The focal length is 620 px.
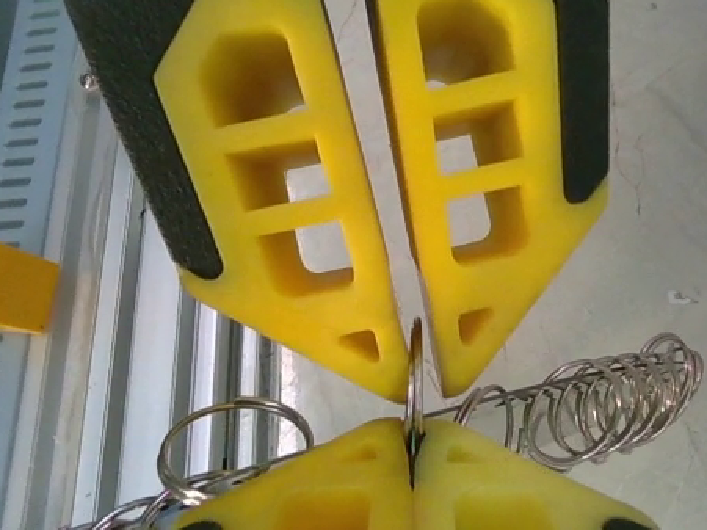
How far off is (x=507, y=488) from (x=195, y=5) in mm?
65

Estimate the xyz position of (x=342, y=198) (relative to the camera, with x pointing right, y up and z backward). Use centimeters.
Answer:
(-0.1, 0.8, -7.7)

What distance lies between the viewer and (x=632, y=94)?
25.9 cm

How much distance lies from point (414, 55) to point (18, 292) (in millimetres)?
248

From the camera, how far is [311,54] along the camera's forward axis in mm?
69

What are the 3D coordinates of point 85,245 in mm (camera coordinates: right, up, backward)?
(-124, 10, -295)

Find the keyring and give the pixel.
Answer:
(414,356)

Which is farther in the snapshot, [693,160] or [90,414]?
[90,414]

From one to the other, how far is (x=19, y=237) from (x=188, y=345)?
0.344 feet

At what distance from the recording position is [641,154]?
251 mm

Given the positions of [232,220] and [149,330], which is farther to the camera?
[149,330]

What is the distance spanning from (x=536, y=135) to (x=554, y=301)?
0.600 ft

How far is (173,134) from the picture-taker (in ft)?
0.24

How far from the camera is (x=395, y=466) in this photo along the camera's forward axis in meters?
0.08

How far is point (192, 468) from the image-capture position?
258 mm

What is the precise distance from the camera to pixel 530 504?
7.0cm

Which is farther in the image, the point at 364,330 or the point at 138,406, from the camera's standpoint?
the point at 138,406

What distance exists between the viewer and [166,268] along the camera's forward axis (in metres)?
0.28
